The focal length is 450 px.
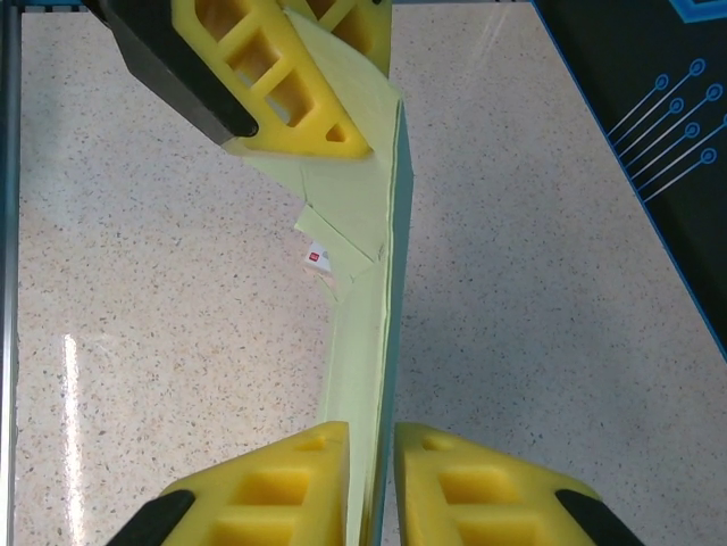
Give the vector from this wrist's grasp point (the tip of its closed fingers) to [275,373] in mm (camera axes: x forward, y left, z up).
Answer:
(318, 84, -54)

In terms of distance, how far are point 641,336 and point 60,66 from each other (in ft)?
2.374

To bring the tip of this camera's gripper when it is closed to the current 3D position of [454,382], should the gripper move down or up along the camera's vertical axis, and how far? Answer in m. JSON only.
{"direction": "down", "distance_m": 0.069}

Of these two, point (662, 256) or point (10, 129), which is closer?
point (10, 129)

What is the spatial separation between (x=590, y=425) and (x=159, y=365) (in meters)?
0.418

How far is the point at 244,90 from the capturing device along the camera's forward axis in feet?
0.304

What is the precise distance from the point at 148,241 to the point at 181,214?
0.043m

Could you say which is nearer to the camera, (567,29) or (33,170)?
(33,170)

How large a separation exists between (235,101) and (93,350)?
38.1cm

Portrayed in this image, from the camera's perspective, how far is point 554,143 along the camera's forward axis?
58.4 cm

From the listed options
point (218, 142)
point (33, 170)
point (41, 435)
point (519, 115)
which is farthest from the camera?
point (519, 115)

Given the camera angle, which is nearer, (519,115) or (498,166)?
(498,166)

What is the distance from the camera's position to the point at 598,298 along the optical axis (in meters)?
0.502

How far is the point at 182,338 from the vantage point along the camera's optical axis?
408mm

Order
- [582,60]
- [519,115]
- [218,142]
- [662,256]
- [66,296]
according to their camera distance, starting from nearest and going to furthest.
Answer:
[218,142] < [66,296] < [662,256] < [519,115] < [582,60]

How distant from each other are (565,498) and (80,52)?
64.9cm

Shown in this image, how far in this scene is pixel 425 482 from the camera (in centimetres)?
6.6

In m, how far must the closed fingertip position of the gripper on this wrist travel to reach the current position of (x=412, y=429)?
0.013

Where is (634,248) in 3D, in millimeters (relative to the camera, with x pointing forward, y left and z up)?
(539, -329, 35)

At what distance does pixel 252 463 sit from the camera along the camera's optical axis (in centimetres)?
7.2

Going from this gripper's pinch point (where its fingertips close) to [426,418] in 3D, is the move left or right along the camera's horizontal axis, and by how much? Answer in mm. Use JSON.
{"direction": "right", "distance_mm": 56}

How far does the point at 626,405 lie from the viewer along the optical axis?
1.501ft

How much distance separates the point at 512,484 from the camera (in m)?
0.066

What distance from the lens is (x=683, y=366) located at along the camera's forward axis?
1.596ft

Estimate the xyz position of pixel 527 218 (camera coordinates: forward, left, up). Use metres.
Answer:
(0.529, -0.193, 0.070)

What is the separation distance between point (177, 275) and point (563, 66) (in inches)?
23.89

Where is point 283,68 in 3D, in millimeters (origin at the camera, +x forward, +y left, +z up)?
(96, 18, 45)
